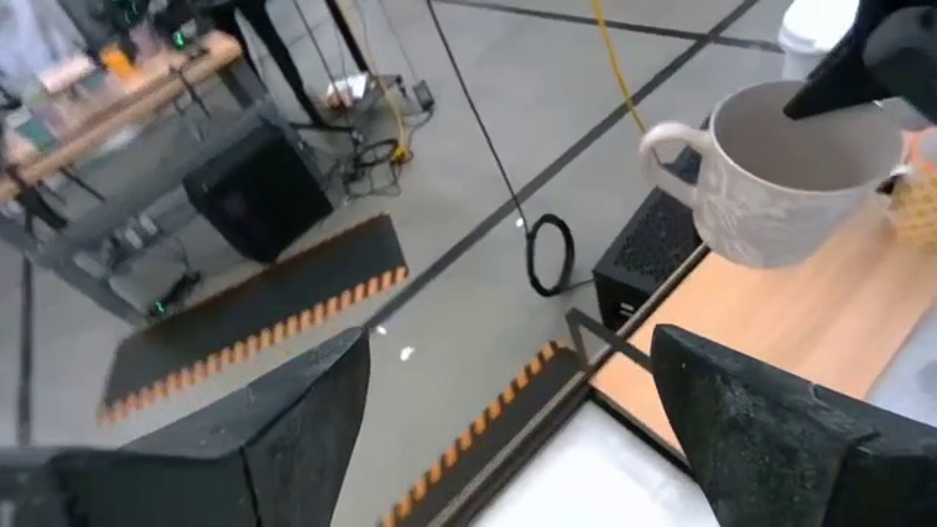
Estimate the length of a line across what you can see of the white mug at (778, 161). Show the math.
Actual size ≈ 10.4 cm
Edges: (720, 103), (839, 222)
Size in the image = √((839 − 720)² + (222 − 103)²) = 168 px
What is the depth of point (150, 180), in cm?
211.5
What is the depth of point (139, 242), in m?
2.350
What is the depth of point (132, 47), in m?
2.243
